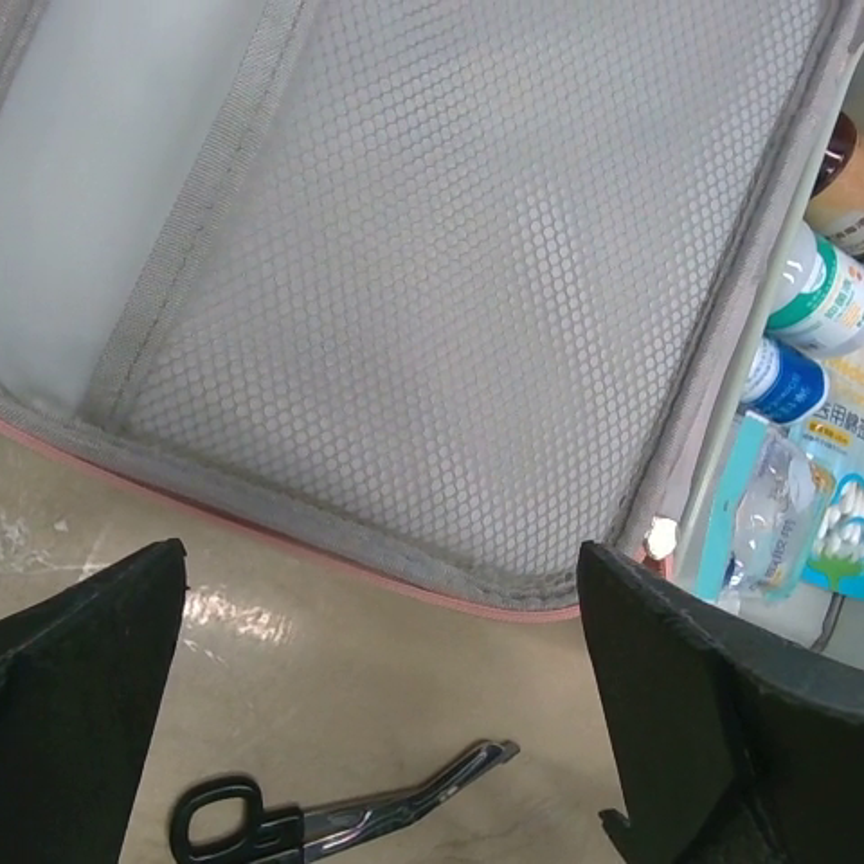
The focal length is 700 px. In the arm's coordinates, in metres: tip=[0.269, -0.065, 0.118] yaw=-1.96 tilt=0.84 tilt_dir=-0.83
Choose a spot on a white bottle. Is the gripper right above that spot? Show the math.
White bottle: pixel (832, 301)
Spot straight below the gripper: (303, 507)
Gap right in the picture ≈ 0.226 m
Gap up in the picture ≈ 0.068 m
Picture right, in the arm's axes = (cos(yaw), sin(yaw)) = (cos(-1.96), sin(-1.96)) = (-0.379, -0.925)
Picture up, in the arm's axes = (-sin(yaw), cos(yaw)) = (0.925, -0.379)
Move = gap right × picture right + gap up × picture up = 0.226 × (-0.379, -0.925) + 0.068 × (0.925, -0.379) = (-0.023, -0.235) m
Target = tip + move = (0.269, -0.065) + (-0.023, -0.235) = (0.246, -0.300) m
Length of the move = √((-0.023)² + (-0.235)²) = 0.236 m
Lined up (within 0.02 m)? 0.236 ≥ 0.02, so no
